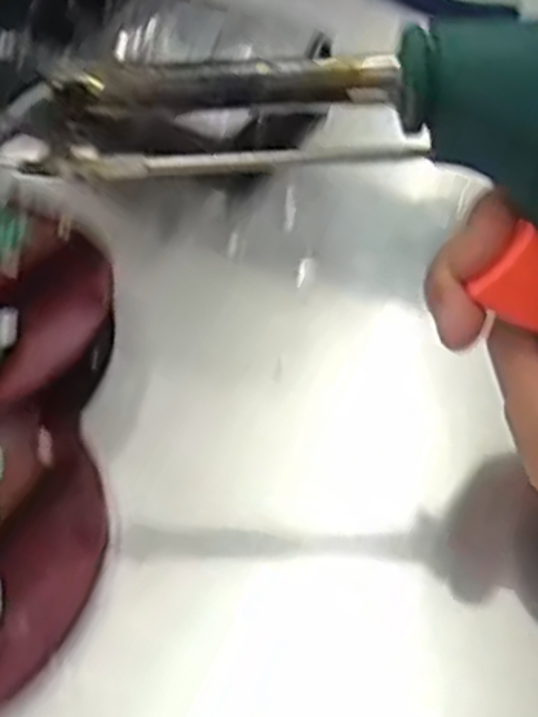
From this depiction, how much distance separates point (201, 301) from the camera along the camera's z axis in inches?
16.60

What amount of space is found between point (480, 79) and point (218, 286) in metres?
0.201

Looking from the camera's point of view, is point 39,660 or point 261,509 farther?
point 261,509

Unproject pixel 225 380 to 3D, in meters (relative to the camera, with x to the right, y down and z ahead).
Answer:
(-0.018, 0.009, 0.437)

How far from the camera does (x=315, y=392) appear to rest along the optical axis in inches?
17.10

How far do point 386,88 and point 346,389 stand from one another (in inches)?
8.23

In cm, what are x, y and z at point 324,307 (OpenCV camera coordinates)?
(2.3, -2.1, 41.2)

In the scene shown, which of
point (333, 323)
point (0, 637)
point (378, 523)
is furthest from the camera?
point (378, 523)

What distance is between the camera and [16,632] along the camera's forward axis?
0.300 metres

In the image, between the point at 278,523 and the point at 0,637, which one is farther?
the point at 278,523

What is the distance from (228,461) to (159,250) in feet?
0.336

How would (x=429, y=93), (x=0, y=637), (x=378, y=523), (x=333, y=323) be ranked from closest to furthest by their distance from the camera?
(x=429, y=93)
(x=0, y=637)
(x=333, y=323)
(x=378, y=523)

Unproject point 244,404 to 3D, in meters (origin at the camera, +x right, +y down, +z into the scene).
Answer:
(-0.010, 0.020, 0.441)

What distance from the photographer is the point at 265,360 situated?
43.1 cm

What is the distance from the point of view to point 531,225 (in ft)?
0.808

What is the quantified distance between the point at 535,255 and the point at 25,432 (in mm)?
163

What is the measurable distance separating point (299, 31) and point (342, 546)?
23.1 cm

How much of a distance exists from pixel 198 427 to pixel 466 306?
0.216 m

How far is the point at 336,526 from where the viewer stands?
46.1 cm

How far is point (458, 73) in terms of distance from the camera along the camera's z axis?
23.2 centimetres

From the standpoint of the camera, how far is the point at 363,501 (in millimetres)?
453

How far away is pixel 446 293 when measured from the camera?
254 millimetres

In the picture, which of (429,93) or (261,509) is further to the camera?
(261,509)
